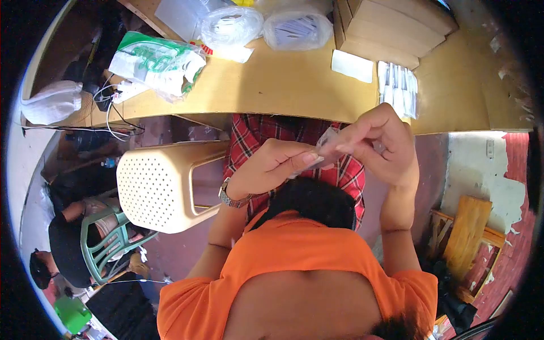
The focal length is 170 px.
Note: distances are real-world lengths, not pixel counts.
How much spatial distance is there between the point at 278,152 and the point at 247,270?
0.152 meters

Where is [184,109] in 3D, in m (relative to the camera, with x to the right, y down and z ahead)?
(-0.260, -0.183, 0.447)

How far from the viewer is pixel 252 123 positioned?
54.0 centimetres

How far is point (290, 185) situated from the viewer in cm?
45.4

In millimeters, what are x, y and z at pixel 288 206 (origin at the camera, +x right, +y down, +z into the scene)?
(40, 87, 429)

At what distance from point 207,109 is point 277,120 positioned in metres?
0.261

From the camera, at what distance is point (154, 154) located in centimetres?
42.8

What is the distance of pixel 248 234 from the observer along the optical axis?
26.8 centimetres

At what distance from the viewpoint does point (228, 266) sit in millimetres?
209

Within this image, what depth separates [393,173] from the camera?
144mm

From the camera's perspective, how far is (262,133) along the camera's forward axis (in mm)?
564

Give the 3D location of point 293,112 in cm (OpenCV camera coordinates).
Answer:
(5.6, -15.2, 43.1)

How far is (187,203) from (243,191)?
31.5 cm

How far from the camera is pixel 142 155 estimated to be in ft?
1.408

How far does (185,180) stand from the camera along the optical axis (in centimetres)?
45.3
